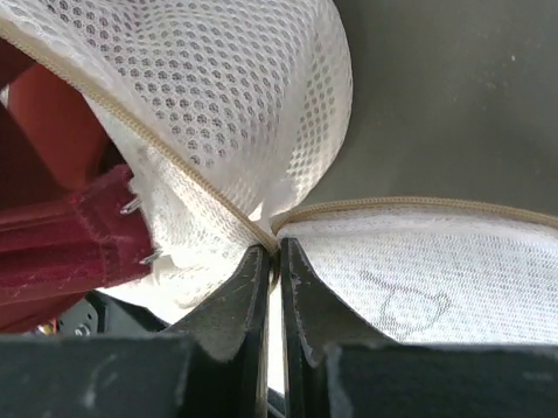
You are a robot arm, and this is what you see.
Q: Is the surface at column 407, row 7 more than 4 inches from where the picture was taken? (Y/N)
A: Y.
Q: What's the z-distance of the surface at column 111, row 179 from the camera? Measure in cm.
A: 13.7 centimeters from the camera.
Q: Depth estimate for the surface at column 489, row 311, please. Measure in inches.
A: Close to 6.7 inches.
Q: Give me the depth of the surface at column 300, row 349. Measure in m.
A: Roughly 0.068 meters from the viewpoint.
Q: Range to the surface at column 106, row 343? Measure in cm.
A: Maybe 3.5 centimeters.
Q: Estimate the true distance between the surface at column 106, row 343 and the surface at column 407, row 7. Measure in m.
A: Around 0.185 meters, point to point.
